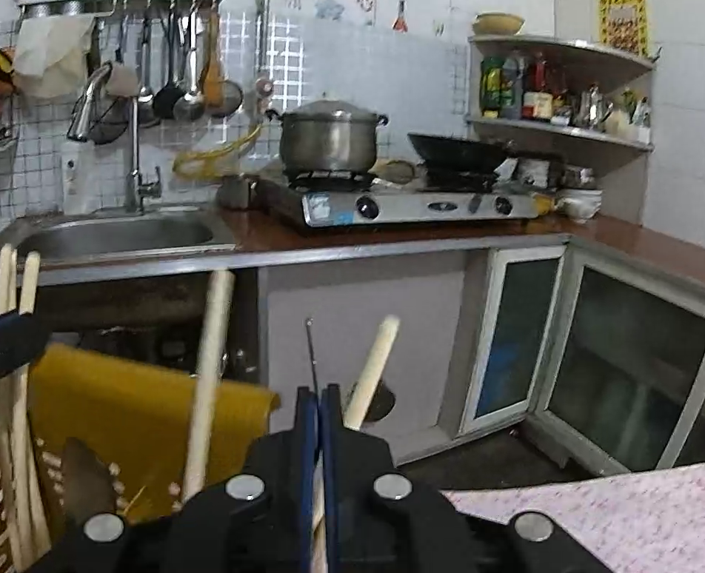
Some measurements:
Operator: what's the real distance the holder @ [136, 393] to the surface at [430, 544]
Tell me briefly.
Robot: approx 11.9 cm
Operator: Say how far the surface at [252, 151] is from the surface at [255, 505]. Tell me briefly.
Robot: Best guess: 133.6 cm.
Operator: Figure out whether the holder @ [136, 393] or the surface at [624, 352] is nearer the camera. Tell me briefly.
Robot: The holder @ [136, 393] is closer.
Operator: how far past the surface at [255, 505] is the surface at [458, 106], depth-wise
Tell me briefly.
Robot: Something like 154.0 cm.
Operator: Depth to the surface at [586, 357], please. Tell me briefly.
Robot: That's 124.2 cm.
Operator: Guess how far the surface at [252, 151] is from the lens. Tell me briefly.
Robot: The surface at [252, 151] sits about 130.3 cm away.
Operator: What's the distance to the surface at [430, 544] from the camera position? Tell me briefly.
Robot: That's 6.5 cm.
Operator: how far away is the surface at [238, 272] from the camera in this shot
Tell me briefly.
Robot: About 91.7 cm from the camera.
